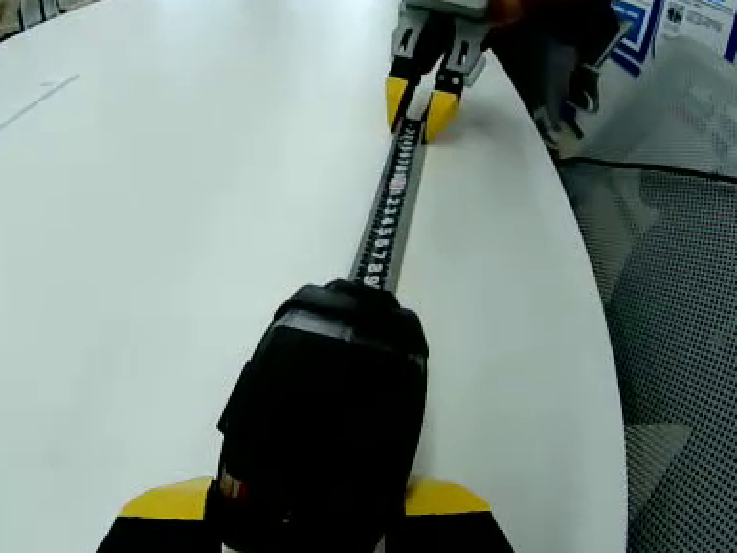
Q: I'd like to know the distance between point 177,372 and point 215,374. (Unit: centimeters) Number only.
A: 1.8
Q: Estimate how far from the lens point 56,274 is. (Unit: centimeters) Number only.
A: 18.2
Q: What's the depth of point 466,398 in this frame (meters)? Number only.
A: 0.180
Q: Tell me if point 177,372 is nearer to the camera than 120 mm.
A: no
